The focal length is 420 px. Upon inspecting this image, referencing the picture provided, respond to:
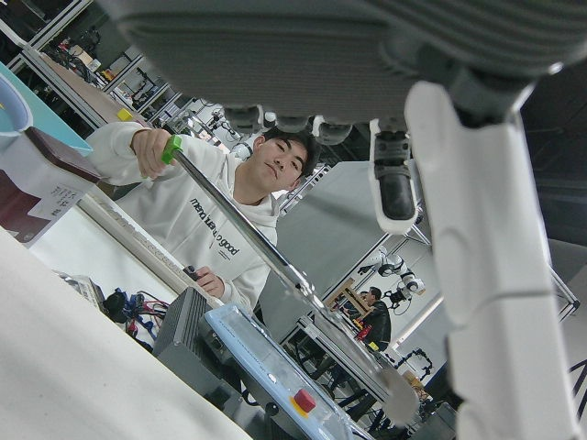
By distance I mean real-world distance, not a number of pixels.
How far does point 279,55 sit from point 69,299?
333mm

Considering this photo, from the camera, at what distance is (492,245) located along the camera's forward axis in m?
0.082

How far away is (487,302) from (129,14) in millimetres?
95

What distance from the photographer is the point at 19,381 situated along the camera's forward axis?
24.0 centimetres

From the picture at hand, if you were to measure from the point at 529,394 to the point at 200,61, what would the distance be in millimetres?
95

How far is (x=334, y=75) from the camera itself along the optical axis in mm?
92

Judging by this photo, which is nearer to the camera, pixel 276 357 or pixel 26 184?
pixel 26 184

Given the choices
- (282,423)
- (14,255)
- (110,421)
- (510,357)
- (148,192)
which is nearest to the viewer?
(510,357)

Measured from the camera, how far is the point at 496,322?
0.268 ft

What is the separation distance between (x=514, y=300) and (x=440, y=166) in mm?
30

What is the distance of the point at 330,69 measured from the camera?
0.296ft

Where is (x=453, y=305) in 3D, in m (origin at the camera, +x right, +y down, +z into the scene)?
(0.034, 0.019, 0.090)

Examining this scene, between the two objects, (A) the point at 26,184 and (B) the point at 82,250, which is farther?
(B) the point at 82,250

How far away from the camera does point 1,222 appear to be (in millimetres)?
450

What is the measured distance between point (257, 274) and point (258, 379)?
810 mm

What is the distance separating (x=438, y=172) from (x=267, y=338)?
26.65 inches

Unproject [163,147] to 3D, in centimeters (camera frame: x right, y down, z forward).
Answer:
(-25.5, -13.8, 82.2)

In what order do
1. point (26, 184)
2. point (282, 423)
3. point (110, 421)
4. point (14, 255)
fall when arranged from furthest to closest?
point (282, 423)
point (26, 184)
point (14, 255)
point (110, 421)

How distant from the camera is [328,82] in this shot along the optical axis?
0.094m

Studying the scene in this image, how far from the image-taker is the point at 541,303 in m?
0.081

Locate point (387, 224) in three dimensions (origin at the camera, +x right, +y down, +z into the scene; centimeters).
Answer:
(4.6, 0.3, 21.3)

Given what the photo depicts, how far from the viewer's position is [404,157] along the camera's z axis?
0.206 m

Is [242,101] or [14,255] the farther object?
[14,255]
